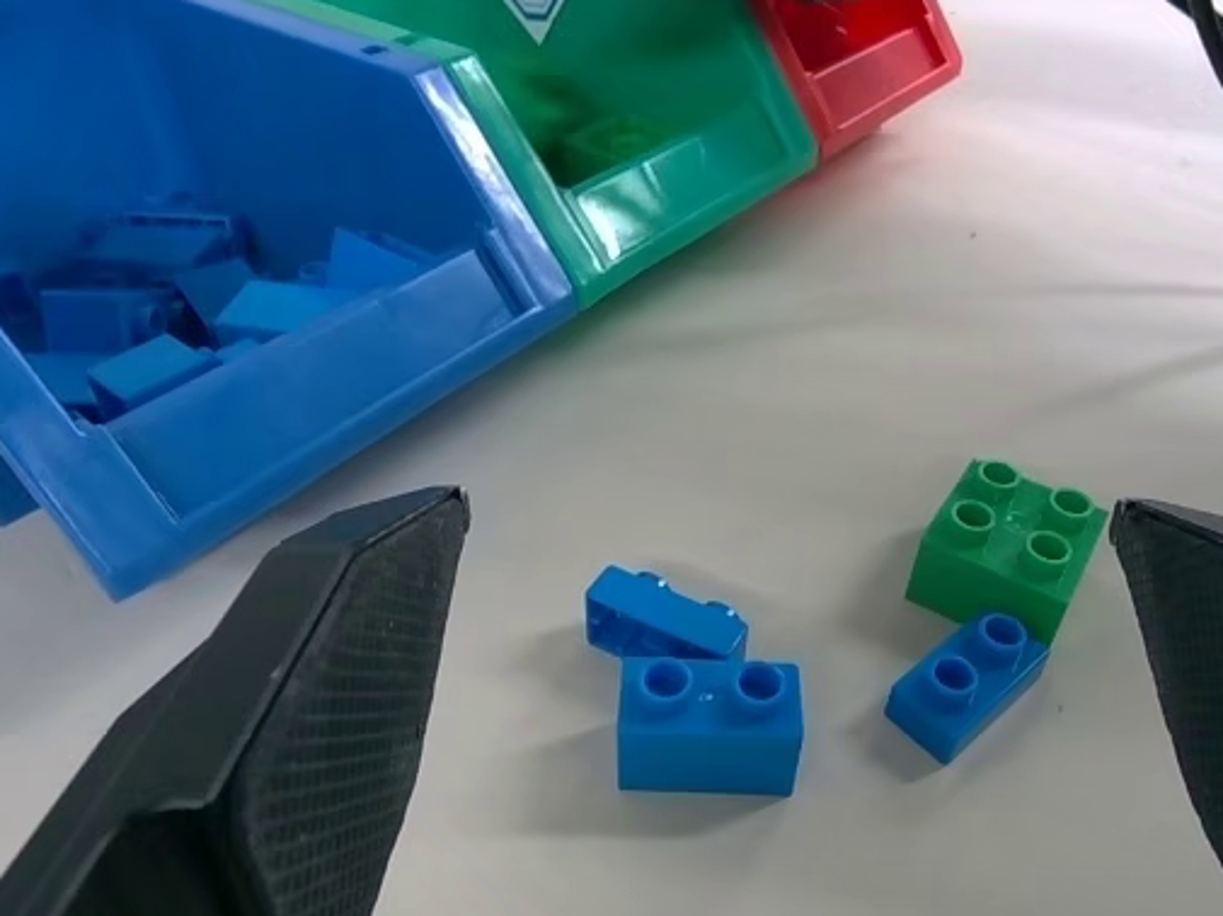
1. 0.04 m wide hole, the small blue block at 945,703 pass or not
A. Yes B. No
A
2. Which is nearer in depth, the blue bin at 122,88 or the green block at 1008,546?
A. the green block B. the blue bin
A
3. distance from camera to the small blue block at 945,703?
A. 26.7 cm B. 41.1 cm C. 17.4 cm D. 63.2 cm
C
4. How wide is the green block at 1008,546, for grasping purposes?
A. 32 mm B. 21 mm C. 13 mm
A
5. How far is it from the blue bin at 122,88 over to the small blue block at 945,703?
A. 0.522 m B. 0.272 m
B
